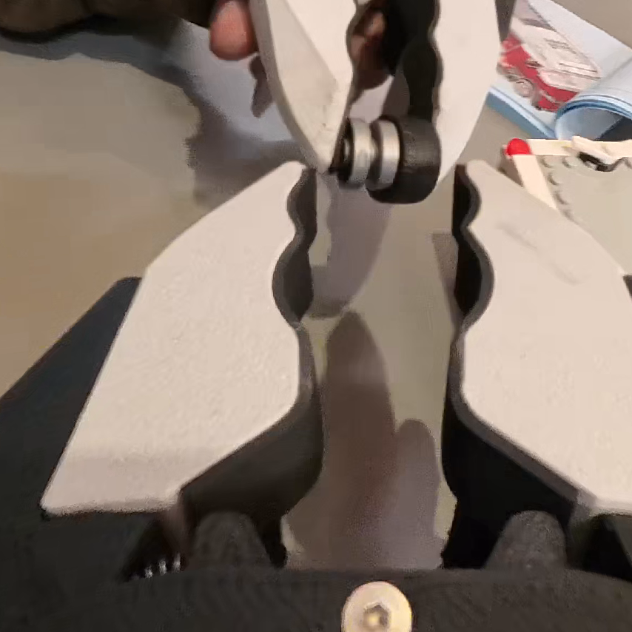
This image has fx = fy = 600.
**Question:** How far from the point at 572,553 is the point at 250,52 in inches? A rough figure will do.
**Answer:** Approximately 6 inches.

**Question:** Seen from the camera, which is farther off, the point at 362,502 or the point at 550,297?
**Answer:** Farther: the point at 362,502

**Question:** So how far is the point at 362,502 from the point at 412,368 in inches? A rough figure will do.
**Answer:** ~2 inches

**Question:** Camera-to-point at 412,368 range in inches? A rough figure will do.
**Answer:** Depth: 9 inches.

